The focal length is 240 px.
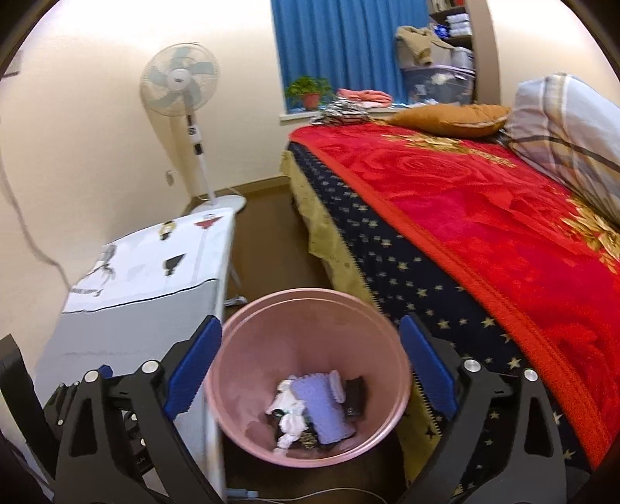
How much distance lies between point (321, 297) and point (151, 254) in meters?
0.449

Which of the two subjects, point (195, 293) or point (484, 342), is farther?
point (195, 293)

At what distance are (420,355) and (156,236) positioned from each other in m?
0.689

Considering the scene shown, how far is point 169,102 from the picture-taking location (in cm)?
93.8

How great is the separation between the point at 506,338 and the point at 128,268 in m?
0.702

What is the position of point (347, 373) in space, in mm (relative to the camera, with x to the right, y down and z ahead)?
(67, 213, 389)

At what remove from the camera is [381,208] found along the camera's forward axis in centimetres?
29.5

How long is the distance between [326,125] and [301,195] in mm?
359

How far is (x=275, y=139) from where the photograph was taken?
4.912 feet

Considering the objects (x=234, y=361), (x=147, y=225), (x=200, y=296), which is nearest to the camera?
(x=234, y=361)

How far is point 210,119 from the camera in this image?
127.7 centimetres

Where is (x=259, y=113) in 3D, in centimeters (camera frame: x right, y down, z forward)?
(-33.1, -93.6, 135.9)

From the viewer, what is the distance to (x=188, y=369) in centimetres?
7.3

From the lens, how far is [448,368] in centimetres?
6.7

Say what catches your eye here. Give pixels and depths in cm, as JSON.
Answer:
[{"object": "bed", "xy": [484, 217], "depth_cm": 21.7}, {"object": "pink bin", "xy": [306, 310], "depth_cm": 36.6}]

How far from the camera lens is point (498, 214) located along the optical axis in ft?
0.707

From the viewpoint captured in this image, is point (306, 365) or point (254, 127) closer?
point (306, 365)

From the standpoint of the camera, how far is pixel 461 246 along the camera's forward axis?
0.196m
